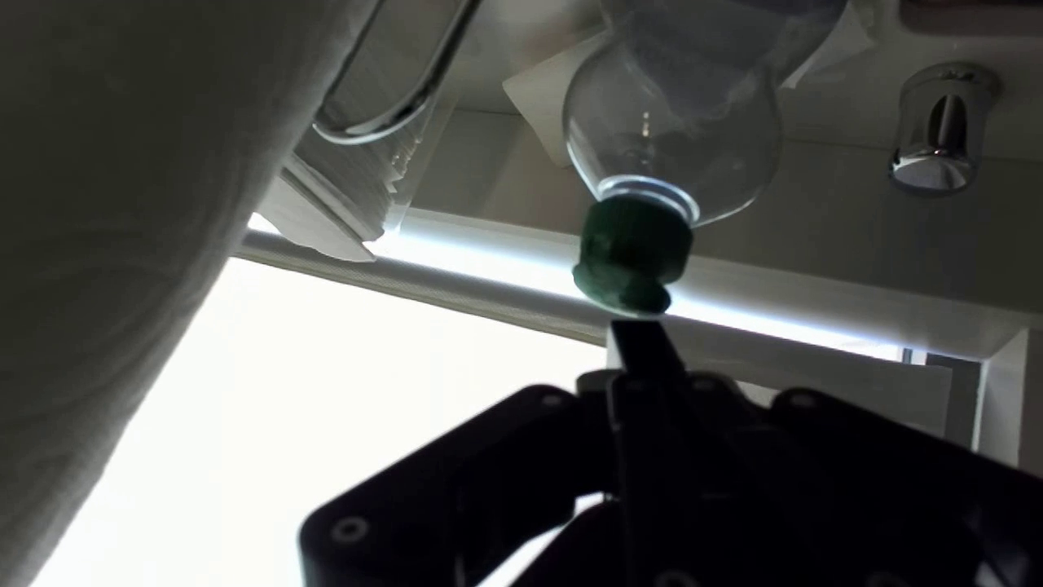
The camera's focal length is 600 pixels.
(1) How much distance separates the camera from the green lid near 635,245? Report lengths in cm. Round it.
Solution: 15cm
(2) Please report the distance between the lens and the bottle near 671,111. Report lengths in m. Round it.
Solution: 0.16m
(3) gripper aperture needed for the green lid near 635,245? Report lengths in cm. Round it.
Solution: 3cm
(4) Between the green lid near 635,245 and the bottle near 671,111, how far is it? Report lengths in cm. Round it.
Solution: 4cm
